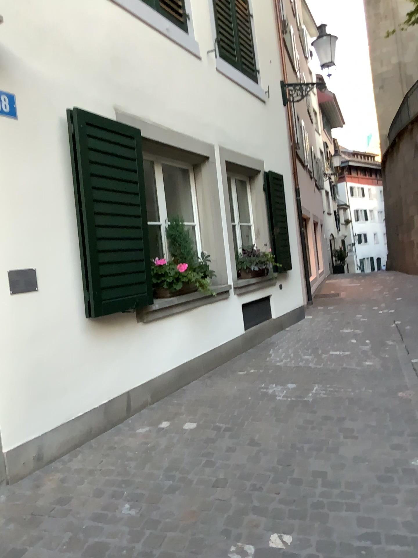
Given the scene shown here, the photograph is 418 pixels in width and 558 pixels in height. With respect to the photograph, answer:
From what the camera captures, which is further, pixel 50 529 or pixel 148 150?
pixel 148 150

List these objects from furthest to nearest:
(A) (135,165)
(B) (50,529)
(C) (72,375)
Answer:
(A) (135,165)
(C) (72,375)
(B) (50,529)

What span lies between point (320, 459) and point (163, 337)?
6.41 ft

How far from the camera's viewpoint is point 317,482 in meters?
2.52

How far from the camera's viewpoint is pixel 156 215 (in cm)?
479

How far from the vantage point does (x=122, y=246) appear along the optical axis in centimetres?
364

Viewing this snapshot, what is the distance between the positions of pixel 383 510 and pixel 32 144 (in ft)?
9.62

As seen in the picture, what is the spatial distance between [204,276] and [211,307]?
1.14 ft

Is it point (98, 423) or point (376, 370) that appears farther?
point (376, 370)

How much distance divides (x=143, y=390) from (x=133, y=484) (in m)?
1.34

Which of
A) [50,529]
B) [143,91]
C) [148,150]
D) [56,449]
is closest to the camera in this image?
[50,529]

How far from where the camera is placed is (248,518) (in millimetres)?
2229

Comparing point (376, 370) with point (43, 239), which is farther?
point (376, 370)

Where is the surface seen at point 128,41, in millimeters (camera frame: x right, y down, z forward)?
(-701, -2037, 4082)

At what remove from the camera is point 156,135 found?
14.6ft

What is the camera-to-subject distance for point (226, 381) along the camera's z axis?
14.6 feet

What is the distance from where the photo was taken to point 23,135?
2980mm

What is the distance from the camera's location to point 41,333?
9.88 ft

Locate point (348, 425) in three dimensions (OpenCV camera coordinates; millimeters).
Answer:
(979, 1060, 3232)

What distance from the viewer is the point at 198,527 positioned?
2186 mm

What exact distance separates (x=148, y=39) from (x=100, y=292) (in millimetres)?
2553

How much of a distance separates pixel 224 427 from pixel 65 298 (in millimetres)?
1447

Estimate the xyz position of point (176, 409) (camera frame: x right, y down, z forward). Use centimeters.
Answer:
(-26, 111, 375)
